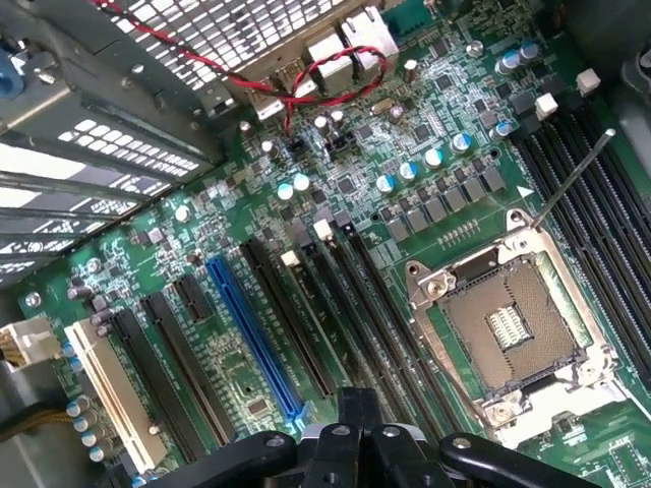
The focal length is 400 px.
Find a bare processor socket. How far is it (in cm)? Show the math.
Position in the image: (506, 328)
Opposite edges: (440, 367), (583, 296)
Span in the image = sqrt((583 - 440)**2 + (367 - 296)**2) = 160 px
Physical span ~ 7.9 cm
Distance from the camera = focal length * physical span / span in the image = 400 * 7.9 / 160 = 19.8 cm
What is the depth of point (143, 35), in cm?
12.6
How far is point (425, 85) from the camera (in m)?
0.20
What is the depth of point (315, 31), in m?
0.17
